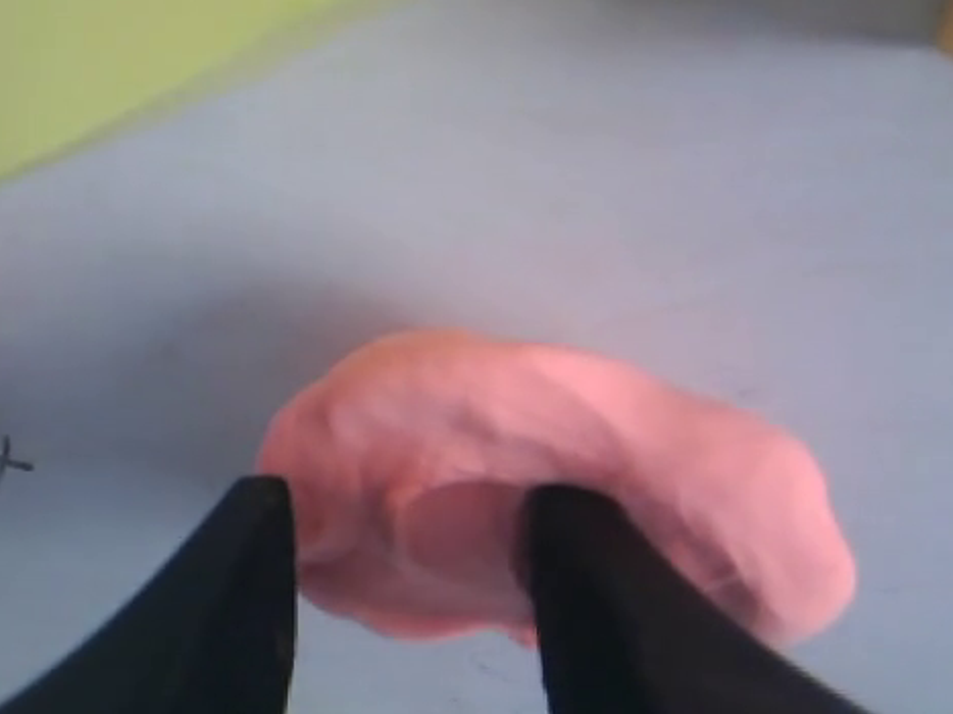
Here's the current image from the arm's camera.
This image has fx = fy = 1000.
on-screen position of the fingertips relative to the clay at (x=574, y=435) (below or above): below
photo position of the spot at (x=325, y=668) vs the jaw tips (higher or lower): lower
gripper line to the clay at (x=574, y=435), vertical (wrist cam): 0.7 in up
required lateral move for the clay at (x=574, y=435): right
